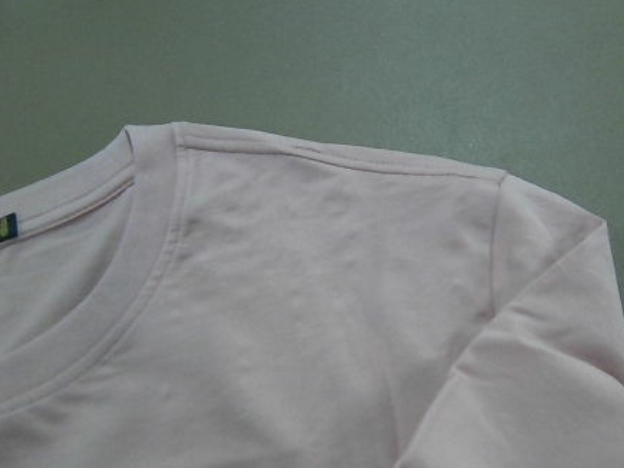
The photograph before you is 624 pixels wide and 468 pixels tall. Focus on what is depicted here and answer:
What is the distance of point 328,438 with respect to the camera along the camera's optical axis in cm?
20.9

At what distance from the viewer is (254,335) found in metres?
0.23

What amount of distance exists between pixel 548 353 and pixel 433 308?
0.04 metres

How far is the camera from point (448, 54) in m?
0.28

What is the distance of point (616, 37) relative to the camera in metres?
0.27

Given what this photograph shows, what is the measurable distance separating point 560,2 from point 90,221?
8.73 inches

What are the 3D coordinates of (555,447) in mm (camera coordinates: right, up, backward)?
(76, -67, -197)

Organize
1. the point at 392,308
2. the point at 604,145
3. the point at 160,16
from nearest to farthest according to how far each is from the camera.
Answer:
1. the point at 392,308
2. the point at 604,145
3. the point at 160,16

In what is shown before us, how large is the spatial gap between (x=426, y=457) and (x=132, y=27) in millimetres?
233

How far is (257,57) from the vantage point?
0.30 metres

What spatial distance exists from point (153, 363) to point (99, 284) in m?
0.04

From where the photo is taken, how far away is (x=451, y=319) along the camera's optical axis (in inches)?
8.78

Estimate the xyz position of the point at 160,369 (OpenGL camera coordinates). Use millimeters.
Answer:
(-52, -47, -230)

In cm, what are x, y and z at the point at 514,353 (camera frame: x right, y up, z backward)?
(6.7, -4.0, -21.2)

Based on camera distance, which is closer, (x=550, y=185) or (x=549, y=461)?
(x=549, y=461)

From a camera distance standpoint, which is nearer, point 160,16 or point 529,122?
point 529,122

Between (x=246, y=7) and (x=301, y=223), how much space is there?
0.396ft

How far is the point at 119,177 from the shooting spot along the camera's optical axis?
0.27 meters

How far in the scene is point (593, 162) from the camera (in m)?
0.25

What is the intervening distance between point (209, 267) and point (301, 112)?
78mm

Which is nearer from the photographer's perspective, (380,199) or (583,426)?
(583,426)

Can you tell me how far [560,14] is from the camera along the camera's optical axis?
0.934 feet

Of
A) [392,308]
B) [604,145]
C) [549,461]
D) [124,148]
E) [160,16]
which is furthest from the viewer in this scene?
[160,16]
